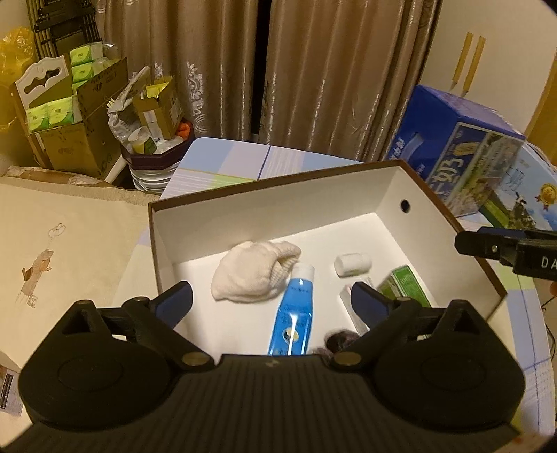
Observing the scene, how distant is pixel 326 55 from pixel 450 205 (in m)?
1.027

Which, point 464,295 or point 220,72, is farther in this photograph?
point 220,72

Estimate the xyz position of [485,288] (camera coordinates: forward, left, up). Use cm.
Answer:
(23.3, -26.4, -8.3)

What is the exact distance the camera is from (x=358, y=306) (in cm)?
12.2

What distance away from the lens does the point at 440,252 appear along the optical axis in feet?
0.996

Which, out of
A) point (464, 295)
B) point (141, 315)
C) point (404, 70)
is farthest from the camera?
point (404, 70)

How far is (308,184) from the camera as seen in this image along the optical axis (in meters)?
0.300

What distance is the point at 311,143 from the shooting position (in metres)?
1.454

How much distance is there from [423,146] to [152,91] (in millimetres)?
862

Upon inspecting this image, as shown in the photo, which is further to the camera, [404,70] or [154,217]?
[404,70]

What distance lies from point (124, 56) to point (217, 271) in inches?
60.56

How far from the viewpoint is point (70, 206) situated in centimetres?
70.3

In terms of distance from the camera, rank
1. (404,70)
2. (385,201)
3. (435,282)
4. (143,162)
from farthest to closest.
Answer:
1. (404,70)
2. (143,162)
3. (385,201)
4. (435,282)

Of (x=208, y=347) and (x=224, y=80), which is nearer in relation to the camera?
(x=208, y=347)

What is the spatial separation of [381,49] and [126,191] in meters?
1.251

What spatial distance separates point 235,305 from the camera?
0.297 m

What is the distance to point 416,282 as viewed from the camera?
27.7 centimetres

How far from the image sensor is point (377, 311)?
4.03 inches

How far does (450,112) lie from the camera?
0.244 meters

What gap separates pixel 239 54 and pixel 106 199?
0.927m

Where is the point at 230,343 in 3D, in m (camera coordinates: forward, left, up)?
(0.267, 0.047, -0.137)

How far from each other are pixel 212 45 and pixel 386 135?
105.9 cm

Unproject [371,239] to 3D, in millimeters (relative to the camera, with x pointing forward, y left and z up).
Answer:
(385, -154, -29)
